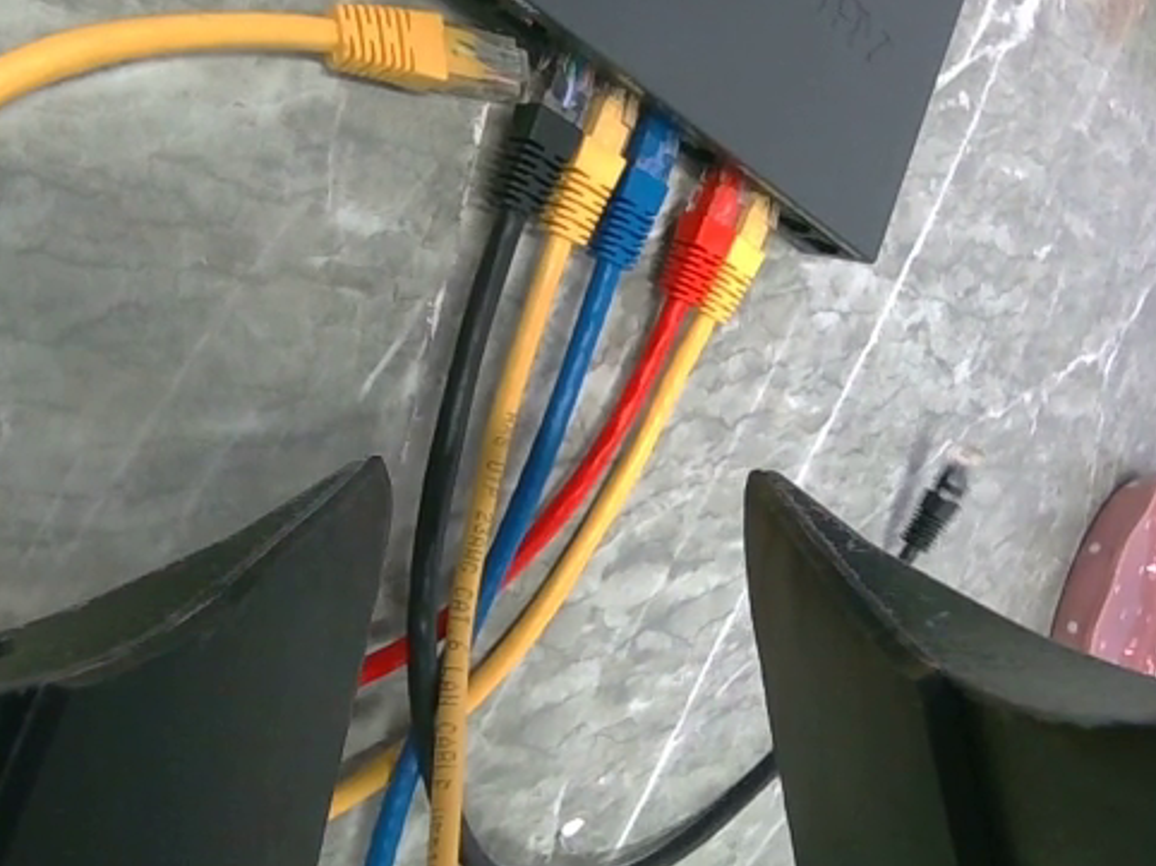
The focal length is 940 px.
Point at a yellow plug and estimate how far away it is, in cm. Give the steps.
Position in the image: (401, 46)
Edge pixels: (421, 89), (434, 13)
Size in the image = sqrt((434 - 421)^2 + (89 - 13)^2) = 77 px
Physical size ≈ 1.4 cm
Depth = focal length * physical size / size in the image = 940 * 1.4 / 77 = 17.1 cm
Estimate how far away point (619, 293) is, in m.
0.238
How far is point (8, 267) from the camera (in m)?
0.147
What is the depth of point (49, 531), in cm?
15.8
